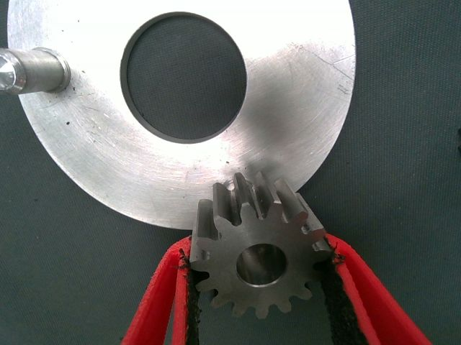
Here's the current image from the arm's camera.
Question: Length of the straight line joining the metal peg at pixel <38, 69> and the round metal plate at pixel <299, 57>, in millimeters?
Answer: 94

